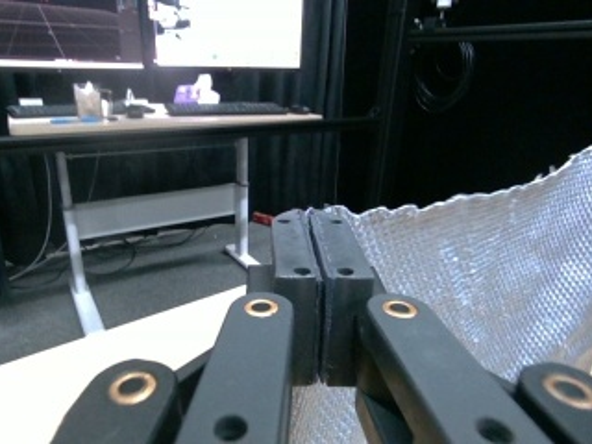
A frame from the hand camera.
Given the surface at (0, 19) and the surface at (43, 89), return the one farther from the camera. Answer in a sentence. Of the surface at (0, 19) and the surface at (43, 89), the one sitting further away is the surface at (43, 89).
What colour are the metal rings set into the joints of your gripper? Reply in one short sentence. The rings are a brassy gold colour.
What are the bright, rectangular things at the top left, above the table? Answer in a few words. Two computer monitors
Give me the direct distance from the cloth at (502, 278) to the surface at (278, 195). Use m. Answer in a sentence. The actual distance between the cloth at (502, 278) and the surface at (278, 195) is close to 2.32 m.
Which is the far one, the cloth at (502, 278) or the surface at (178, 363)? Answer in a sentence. In this photo, of the cloth at (502, 278) and the surface at (178, 363), the more distant one is the surface at (178, 363).
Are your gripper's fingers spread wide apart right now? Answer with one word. No
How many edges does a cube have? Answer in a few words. Twelve edges
